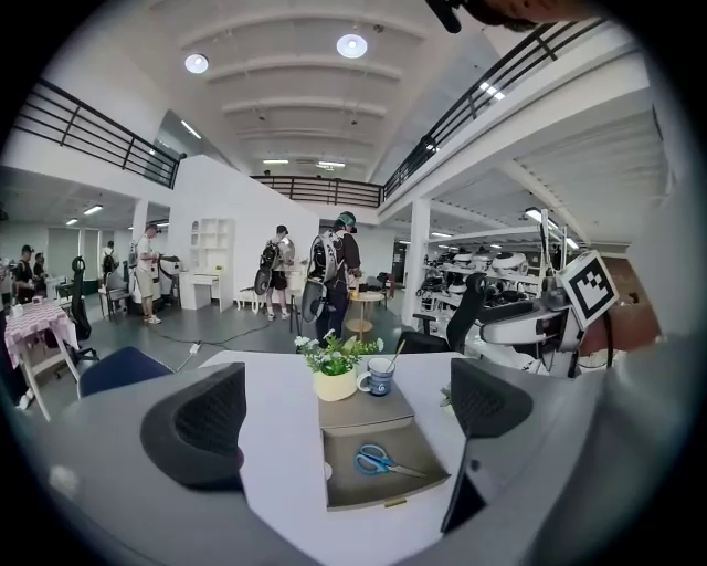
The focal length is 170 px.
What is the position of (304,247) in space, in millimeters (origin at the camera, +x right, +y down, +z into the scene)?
(-1038, -749, 3442)

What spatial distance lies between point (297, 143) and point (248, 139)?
2.096 metres

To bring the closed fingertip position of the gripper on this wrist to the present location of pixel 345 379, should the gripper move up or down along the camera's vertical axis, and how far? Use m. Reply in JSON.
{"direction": "down", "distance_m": 0.198}

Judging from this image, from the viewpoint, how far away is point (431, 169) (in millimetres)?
2099

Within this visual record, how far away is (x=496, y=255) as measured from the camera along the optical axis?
4.769 feet

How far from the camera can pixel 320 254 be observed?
1608 mm

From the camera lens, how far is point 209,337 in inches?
71.07

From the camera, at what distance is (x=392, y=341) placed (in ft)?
7.604

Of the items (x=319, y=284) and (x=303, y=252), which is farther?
(x=303, y=252)

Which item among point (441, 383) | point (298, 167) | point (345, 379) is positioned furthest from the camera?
point (298, 167)

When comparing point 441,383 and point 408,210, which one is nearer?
point 441,383

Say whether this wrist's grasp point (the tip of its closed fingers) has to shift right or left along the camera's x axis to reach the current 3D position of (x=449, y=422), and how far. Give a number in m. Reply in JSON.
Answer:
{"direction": "right", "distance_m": 0.254}

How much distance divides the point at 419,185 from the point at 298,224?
8.169ft

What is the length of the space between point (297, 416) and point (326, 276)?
4.045 ft

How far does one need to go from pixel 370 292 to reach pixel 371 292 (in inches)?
0.72

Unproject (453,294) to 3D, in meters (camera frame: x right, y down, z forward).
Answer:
(1.392, 0.174, 2.111)

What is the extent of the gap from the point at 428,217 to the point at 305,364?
2.983 m

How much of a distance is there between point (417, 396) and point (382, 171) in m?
8.073

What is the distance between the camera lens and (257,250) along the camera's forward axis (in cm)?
321.6

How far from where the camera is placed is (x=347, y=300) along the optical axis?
1697 millimetres

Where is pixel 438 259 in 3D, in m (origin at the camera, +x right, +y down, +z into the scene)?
(1.266, -0.342, 2.320)

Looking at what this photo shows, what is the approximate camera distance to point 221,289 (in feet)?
9.170

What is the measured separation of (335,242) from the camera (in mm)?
1572

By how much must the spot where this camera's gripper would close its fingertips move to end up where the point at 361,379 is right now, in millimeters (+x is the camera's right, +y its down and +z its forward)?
(15, 203, 291)

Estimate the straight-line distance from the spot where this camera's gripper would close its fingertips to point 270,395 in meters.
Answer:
0.493

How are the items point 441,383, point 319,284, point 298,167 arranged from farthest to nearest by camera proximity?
point 298,167 > point 319,284 > point 441,383

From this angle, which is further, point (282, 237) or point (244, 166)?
point (244, 166)
